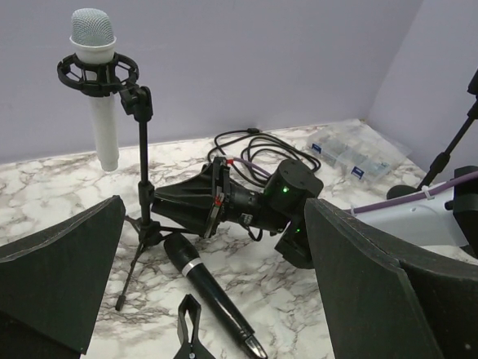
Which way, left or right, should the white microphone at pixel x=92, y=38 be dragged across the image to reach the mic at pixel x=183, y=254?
Right.
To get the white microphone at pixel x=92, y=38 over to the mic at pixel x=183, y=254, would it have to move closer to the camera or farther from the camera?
Farther.
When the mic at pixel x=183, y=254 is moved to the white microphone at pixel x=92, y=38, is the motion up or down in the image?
Up.
